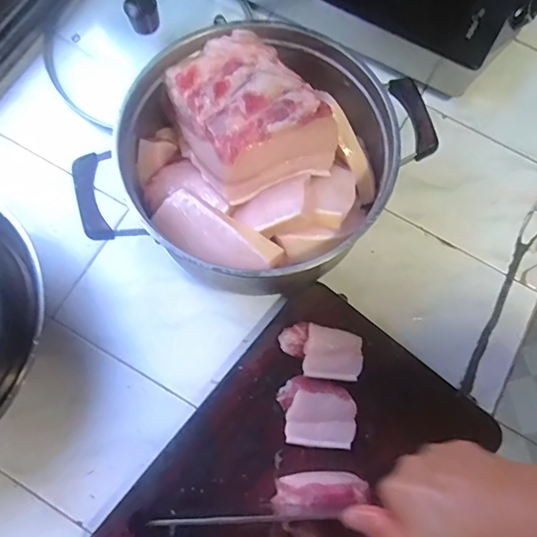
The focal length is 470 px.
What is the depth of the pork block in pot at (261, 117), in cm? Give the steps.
Endpoints: (215, 37), (278, 182)
Physical size ≈ 14.8 cm
Size in pixels = √((278 − 215)² + (182 − 37)²) = 158 px
Depth = focal length × physical size ÷ size in pixels = 470 × 14.8 ÷ 158 = 44.0 cm
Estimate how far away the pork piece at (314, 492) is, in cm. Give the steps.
Endpoints: (271, 499), (369, 493)
Physical size ≈ 8.9 cm
Size in pixels = √((369 − 271)² + (499 − 493)²) = 98 px
Depth = focal length × physical size ÷ size in pixels = 470 × 8.9 ÷ 98 = 42.7 cm
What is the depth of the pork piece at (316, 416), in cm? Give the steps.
Endpoints: (279, 404), (356, 404)
Physical size ≈ 7.5 cm
Size in pixels = 356 − 279 = 77 px
Depth = focal length × physical size ÷ size in pixels = 470 × 7.5 ÷ 77 = 45.8 cm
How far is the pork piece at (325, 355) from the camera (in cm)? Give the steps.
Endpoints: (280, 346), (362, 356)
Physical size ≈ 8.3 cm
Size in pixels = √((362 − 280)² + (356 − 346)²) = 83 px
Depth = focal length × physical size ÷ size in pixels = 470 × 8.3 ÷ 83 = 47.0 cm
